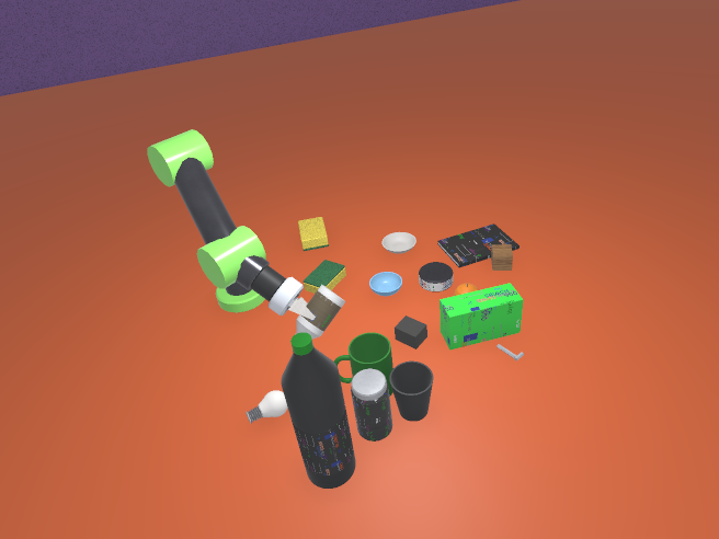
[request] Can you see whether point (109, 522) or the bowl at (386, 283) is farther from the camera?
[reply] bowl at (386, 283)
[request] Guess how far the block at (411, 332) is from the lens. I need it in centimetres. Just the number.
[reply] 111.6
[request] distance from camera to the bottle at (318, 414), in centimetres? Just the number.
[reply] 77.7
[request] how far away is the bowl at (386, 283) from the block at (411, 332)
I need it in centimetres. Just the number.
[reply] 22.4
[request] Could you estimate how far the cube at (502, 257) is from the camera, in centimetres? Just the number.
[reply] 128.5
